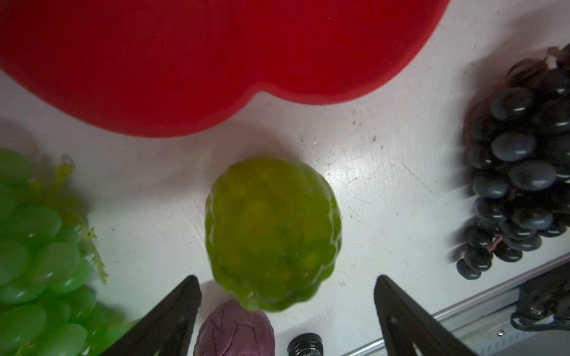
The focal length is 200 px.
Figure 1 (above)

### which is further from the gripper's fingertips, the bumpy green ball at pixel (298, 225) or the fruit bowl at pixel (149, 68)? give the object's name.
The fruit bowl

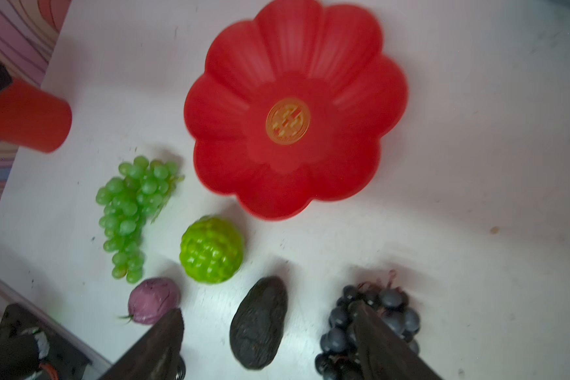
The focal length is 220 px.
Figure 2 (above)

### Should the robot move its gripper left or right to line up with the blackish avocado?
Left

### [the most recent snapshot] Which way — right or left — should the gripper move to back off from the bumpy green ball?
Right

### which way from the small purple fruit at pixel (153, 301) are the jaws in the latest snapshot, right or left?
Right

